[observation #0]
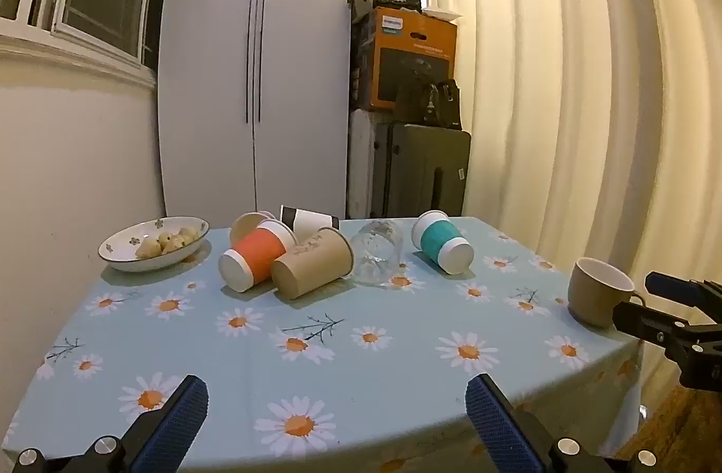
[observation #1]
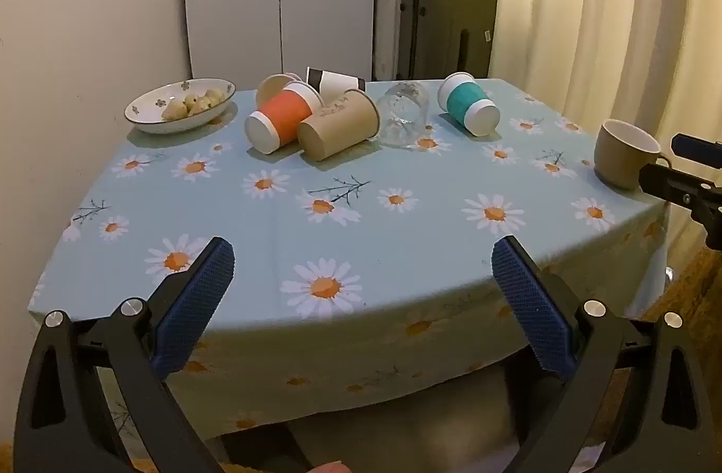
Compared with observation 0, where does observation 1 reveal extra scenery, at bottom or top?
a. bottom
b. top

a

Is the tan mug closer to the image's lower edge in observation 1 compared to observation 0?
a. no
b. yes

a

